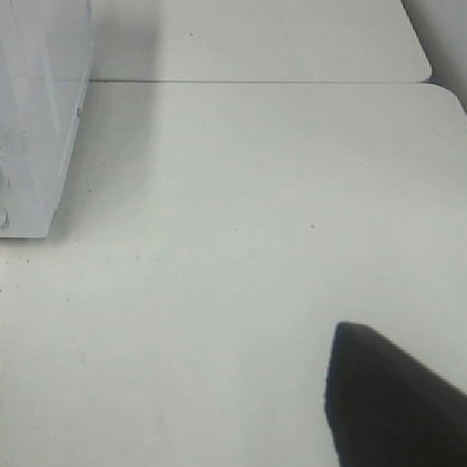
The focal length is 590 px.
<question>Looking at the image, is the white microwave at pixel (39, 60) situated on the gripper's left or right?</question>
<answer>Left, I think.</answer>
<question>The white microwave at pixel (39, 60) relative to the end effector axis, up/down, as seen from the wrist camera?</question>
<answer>0.8 inches up in the wrist view.</answer>
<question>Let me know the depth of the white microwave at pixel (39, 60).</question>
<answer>Roughly 17.2 inches from the viewpoint.</answer>
